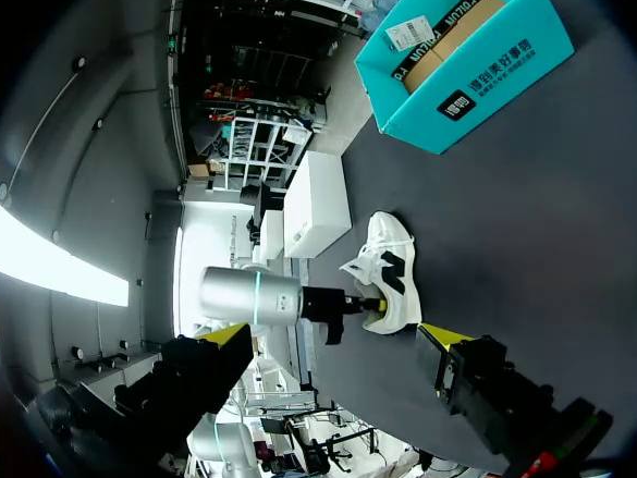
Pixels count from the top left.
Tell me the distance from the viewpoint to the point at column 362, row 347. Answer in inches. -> Approximately 25.7 in.
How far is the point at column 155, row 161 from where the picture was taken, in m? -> I'd estimate 3.590 m.
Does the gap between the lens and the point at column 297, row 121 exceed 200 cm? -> yes
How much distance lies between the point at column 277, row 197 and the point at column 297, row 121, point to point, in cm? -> Best guess: 138.8 cm.
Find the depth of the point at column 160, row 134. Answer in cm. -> About 300.8 cm from the camera.
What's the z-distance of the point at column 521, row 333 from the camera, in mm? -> About 223 mm from the camera.
